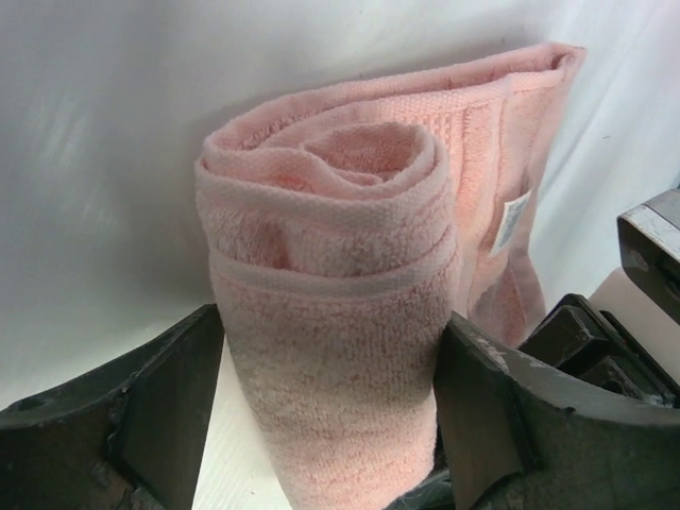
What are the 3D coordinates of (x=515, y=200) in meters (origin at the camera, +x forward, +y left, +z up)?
(0.217, -0.082, 0.026)

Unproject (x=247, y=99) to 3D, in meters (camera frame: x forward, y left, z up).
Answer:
(0.129, 0.026, 0.044)

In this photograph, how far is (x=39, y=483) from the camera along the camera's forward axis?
5.4 cm

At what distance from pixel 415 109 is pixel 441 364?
82 mm

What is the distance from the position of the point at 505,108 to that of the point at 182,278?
0.134m

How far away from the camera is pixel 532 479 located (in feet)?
0.236

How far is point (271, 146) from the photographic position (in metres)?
0.123

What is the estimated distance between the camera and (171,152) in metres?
0.121

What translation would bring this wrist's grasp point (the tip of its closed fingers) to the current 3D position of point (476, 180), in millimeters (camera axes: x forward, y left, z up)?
(36, -60, 49)

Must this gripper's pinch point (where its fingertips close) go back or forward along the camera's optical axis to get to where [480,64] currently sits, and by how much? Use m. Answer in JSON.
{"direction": "forward", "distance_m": 0.024}

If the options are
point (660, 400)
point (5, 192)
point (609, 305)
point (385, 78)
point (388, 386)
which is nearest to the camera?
point (5, 192)

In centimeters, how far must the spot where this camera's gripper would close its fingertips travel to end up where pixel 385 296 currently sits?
4.6

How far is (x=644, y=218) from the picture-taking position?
6.81 inches

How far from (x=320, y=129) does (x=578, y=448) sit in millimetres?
98

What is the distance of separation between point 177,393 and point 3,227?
55mm

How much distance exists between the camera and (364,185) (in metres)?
0.106

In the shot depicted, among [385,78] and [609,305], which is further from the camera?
[609,305]

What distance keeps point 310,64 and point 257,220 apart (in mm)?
61

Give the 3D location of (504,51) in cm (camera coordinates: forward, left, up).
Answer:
(20.0, -7.1, 8.8)

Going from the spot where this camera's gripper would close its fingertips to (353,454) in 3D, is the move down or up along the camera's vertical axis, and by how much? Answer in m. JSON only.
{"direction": "down", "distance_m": 0.039}

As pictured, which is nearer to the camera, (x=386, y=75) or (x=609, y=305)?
(x=386, y=75)

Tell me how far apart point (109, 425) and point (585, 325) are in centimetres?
18.6

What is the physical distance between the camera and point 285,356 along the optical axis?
115 millimetres

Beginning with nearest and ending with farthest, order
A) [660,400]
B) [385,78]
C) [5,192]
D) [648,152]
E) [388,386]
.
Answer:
[5,192] < [388,386] < [385,78] < [660,400] < [648,152]

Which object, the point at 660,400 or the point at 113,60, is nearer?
the point at 113,60

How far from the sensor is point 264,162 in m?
0.108

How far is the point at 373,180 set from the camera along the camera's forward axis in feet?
0.352
